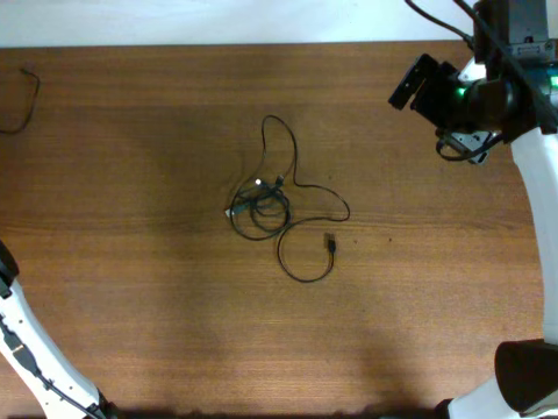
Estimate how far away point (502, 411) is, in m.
0.55
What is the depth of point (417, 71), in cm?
62.6
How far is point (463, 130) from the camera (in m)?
0.60
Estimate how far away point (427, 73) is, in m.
0.63
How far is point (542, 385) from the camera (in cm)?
43.2
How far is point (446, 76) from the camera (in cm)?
61.1
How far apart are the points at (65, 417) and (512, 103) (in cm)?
61.8
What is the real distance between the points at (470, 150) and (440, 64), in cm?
10.7
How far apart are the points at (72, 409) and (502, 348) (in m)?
0.51
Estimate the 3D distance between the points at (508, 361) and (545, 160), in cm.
18.7
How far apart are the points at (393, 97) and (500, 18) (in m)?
0.15
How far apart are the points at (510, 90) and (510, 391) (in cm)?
27.1
